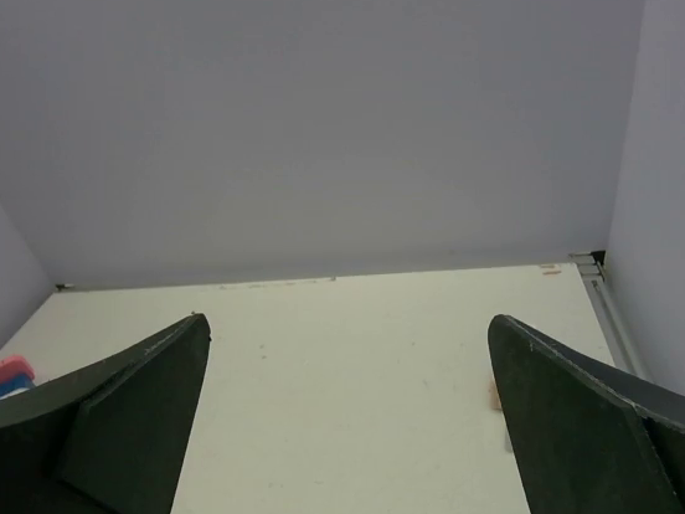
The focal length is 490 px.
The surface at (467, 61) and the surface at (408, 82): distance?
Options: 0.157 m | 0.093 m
0.093 m
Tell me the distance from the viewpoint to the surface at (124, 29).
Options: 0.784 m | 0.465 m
0.784 m
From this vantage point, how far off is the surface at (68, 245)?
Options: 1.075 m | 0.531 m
1.075 m
